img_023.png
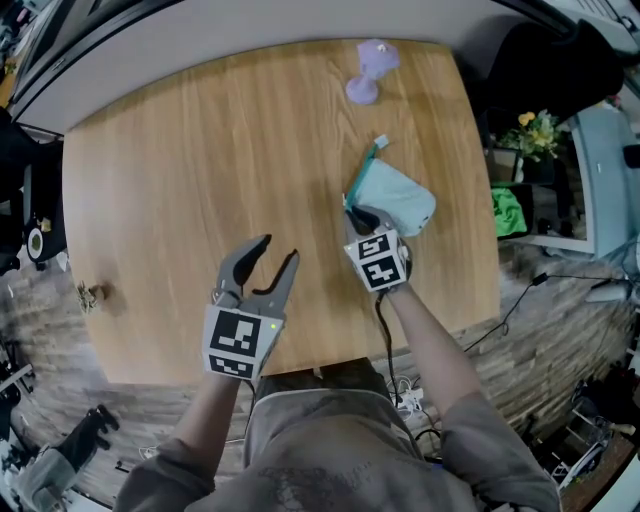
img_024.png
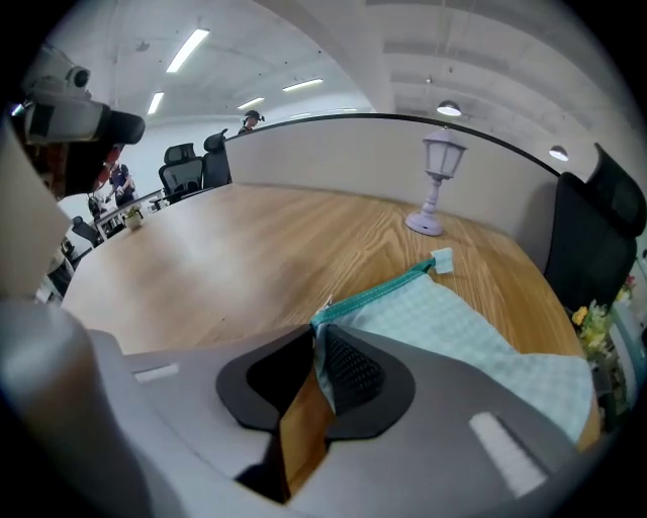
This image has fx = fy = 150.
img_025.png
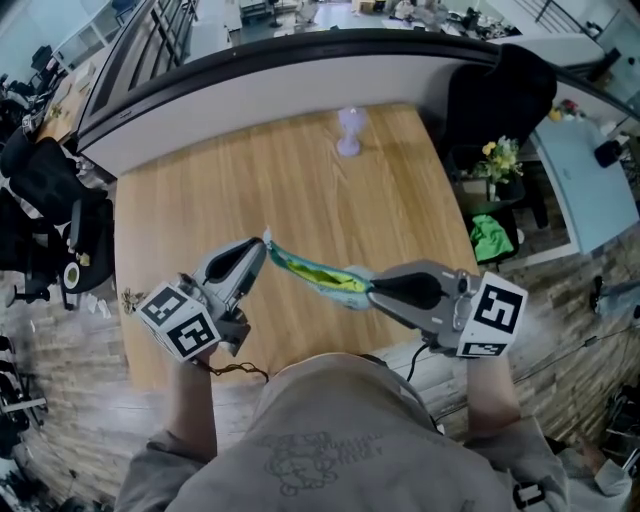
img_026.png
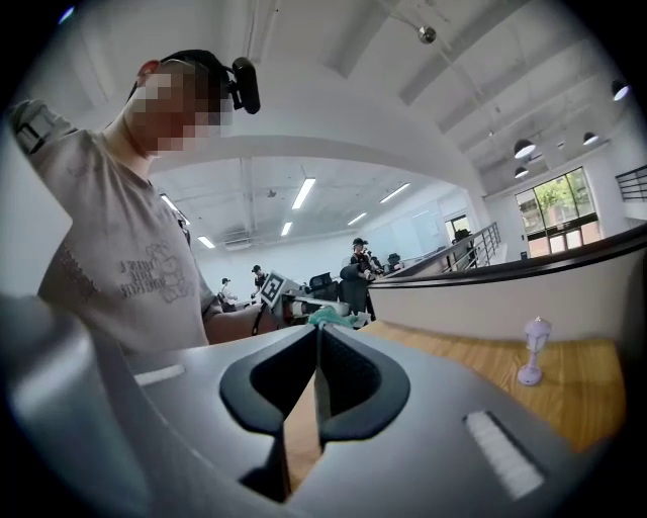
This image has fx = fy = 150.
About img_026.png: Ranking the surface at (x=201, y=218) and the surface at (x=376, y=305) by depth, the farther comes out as the surface at (x=201, y=218).
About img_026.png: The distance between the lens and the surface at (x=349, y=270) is 178.7 cm.
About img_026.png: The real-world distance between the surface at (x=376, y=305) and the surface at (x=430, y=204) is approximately 522.9 cm.
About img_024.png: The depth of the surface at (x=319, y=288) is 15.5 cm.
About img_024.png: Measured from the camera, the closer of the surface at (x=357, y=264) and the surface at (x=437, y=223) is the surface at (x=357, y=264).
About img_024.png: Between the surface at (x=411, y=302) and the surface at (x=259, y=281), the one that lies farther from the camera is the surface at (x=259, y=281).
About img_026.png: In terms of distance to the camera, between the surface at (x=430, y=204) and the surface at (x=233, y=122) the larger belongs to the surface at (x=430, y=204).
